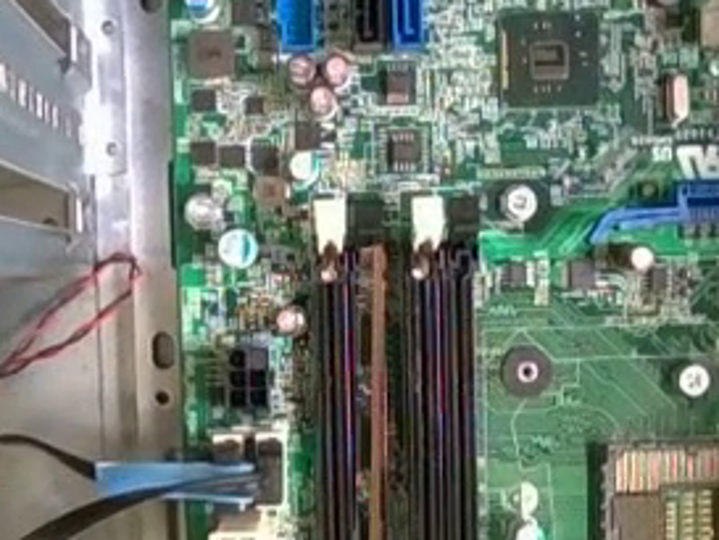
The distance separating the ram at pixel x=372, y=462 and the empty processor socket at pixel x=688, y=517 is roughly 7.8 cm.
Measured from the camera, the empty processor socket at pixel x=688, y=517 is 24.7 cm away.
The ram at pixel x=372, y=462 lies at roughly 23.1 cm from the camera.
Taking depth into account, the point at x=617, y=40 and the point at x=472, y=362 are 8.1 cm apart.
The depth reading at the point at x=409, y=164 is 24.2 cm.
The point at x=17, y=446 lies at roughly 24.6 cm from the camera.
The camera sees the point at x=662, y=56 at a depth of 24.8 cm.
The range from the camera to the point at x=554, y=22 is 24.5 cm.
